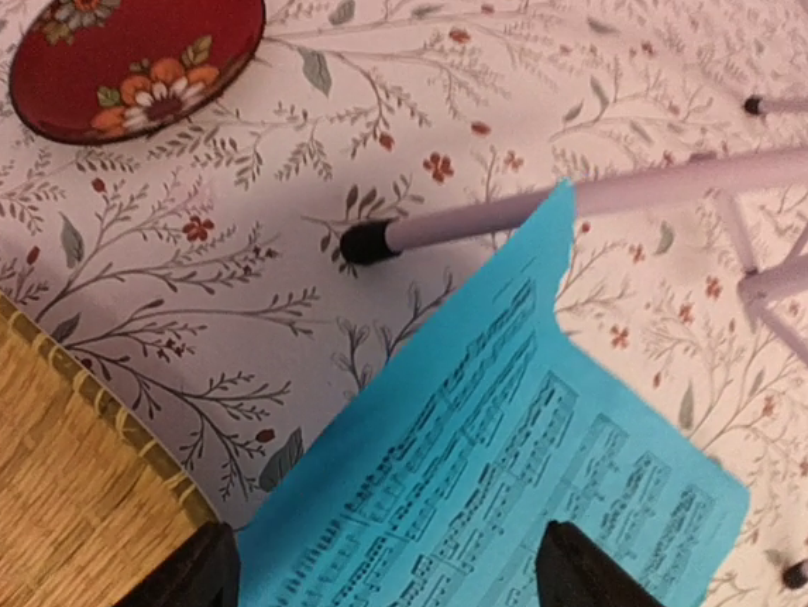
### How much further along its pointing direction must the tool tip go to reach the level of the blue sheet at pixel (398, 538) (cm)?
7.2

### Aligning with the red dish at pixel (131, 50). Lateral correction? Vertical correction (cm)? Use signs: + is left and up.
15.1, 12.4

### Teleop check — nudging the hand 10 cm forward, would it still be short of the red dish?
yes

### Lateral offset, tool tip to the blue sheet (cm)? Use signs: + is left.
-0.4

